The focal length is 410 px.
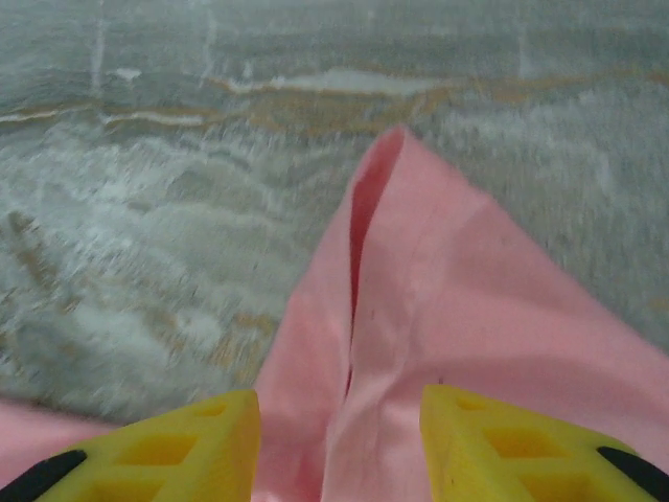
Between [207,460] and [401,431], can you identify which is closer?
[207,460]

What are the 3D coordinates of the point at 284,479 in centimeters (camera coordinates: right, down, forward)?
(-1.5, 6.8, 12.2)

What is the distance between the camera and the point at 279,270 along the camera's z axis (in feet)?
0.436

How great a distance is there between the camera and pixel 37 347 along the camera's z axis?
14.9 cm

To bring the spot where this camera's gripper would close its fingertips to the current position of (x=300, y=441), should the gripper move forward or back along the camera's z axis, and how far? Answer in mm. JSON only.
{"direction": "forward", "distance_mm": 31}

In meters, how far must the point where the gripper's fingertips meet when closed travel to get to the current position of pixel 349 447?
0.032

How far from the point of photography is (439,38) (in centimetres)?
12.0

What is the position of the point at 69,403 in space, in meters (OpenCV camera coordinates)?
(-0.098, 0.056, 0.149)

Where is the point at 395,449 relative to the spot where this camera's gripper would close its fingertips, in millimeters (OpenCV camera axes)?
(16, 23, 26)

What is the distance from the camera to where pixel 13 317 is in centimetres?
14.9

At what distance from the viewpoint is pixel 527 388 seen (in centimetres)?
11.8

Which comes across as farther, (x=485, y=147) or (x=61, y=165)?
(x=61, y=165)

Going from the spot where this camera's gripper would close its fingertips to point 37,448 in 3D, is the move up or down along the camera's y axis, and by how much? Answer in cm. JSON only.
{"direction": "down", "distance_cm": 3.7}

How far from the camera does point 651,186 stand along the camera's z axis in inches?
4.52

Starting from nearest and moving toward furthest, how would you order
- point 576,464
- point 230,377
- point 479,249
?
1. point 576,464
2. point 479,249
3. point 230,377

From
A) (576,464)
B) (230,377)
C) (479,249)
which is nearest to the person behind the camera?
(576,464)

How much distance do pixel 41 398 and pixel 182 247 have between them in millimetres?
82

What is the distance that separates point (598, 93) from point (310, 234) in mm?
93

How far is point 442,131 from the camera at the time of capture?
0.400 feet

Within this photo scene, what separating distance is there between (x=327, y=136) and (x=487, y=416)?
9.0cm

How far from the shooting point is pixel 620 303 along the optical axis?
119mm

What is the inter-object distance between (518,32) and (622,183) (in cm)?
5.3

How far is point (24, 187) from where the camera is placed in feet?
0.472

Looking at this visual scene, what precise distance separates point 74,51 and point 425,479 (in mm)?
178

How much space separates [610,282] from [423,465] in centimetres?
7.7

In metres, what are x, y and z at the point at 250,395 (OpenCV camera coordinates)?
(-0.018, 0.031, 0.087)

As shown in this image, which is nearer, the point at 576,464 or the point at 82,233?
the point at 576,464
